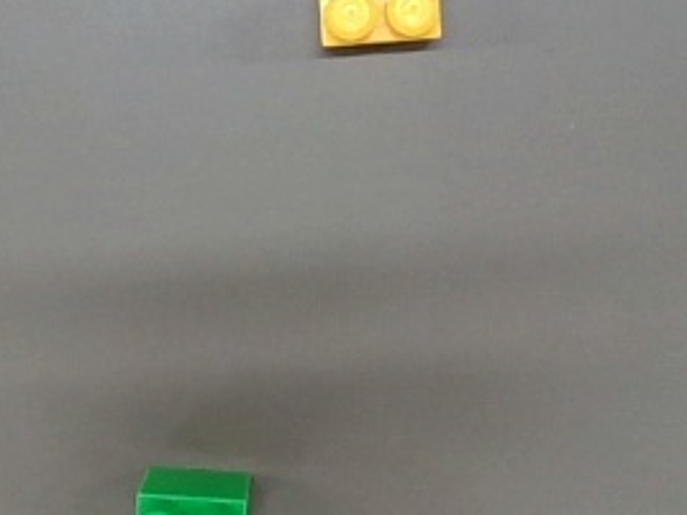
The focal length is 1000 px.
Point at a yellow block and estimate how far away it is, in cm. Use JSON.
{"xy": [398, 11], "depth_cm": 51.5}
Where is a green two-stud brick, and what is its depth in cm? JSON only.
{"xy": [193, 508], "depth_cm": 57.1}
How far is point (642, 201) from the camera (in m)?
0.57
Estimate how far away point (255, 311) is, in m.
0.58
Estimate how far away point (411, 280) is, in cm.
57.9
